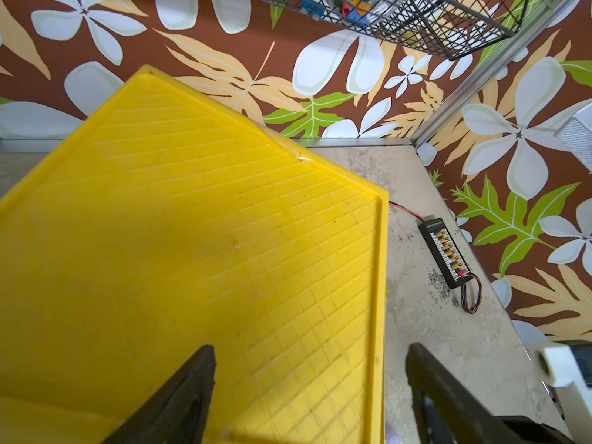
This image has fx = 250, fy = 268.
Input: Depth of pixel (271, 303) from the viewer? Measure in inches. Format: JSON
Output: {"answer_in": 5.5}
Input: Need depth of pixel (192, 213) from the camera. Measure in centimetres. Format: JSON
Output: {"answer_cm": 14.6}
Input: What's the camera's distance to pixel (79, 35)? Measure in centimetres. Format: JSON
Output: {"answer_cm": 28.3}
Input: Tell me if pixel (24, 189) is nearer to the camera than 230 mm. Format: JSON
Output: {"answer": true}
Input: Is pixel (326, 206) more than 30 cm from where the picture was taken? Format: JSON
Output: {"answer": false}
